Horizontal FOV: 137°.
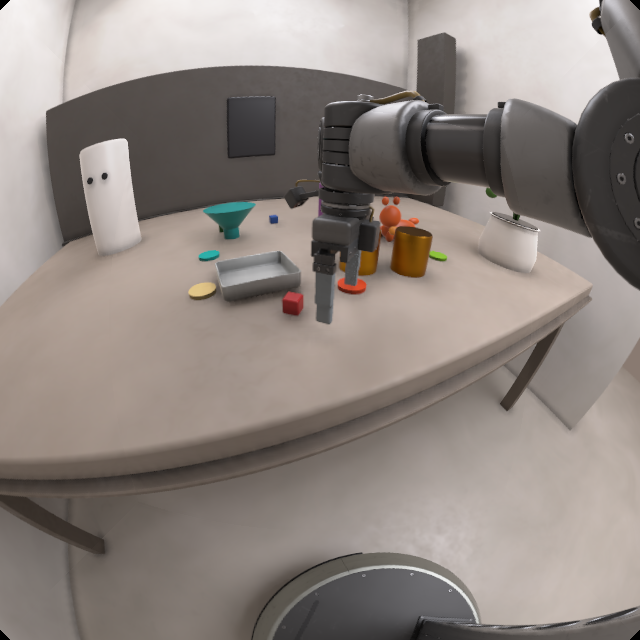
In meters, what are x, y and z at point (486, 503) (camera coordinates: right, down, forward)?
(0.620, 0.684, 0.699)

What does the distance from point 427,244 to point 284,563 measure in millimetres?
954

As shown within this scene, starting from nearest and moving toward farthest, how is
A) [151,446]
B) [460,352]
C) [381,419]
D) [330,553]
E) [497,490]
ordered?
[151,446] → [381,419] → [460,352] → [330,553] → [497,490]

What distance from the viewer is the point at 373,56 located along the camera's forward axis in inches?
46.01

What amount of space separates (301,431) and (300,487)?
71.1 centimetres

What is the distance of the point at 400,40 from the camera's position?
111.5 cm

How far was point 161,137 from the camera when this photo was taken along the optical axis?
2.903ft

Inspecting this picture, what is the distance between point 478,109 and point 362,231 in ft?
4.976

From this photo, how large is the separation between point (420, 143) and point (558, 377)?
4.833 feet

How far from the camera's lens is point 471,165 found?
0.412 feet

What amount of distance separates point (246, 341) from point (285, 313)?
0.080 meters

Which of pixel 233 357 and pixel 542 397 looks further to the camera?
pixel 542 397

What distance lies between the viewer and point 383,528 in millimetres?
679

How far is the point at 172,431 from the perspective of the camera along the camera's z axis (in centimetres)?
22.4

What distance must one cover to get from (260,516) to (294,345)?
73.6 cm

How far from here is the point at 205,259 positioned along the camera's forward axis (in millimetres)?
569

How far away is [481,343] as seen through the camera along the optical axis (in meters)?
0.353

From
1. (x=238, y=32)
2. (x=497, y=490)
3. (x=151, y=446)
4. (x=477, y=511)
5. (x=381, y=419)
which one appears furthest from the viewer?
(x=238, y=32)

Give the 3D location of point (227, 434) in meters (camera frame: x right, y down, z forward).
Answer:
(-0.089, 0.111, 0.233)

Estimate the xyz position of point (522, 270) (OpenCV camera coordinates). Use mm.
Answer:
(580, -142, 608)

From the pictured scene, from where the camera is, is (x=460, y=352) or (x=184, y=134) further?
(x=184, y=134)

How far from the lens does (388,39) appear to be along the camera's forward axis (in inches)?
43.22

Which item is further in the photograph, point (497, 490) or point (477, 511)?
point (497, 490)
